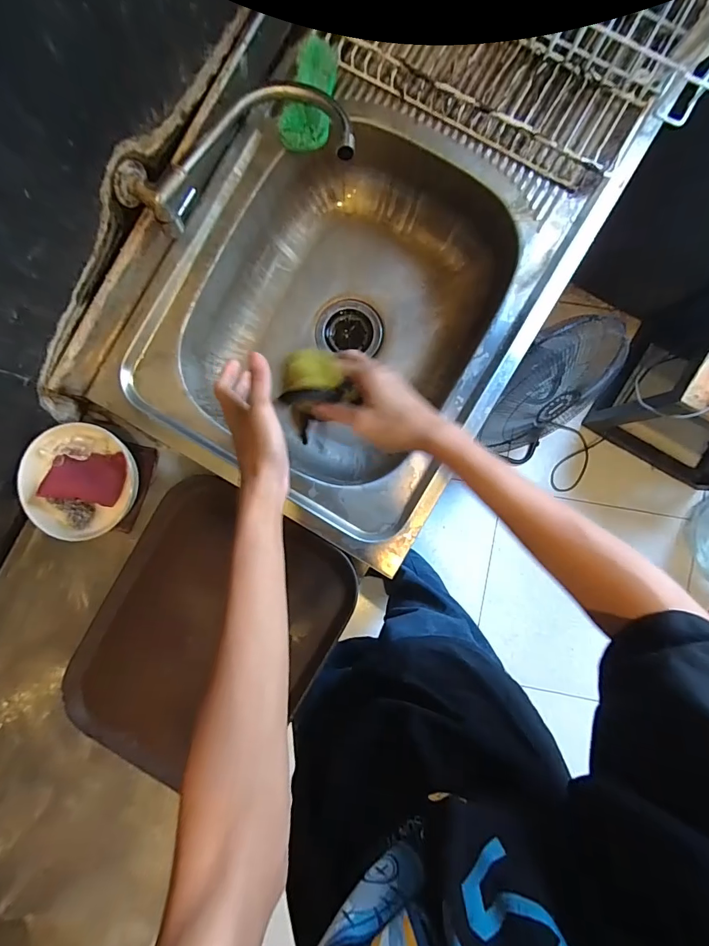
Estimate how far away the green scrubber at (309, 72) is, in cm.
55.3
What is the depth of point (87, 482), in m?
0.54
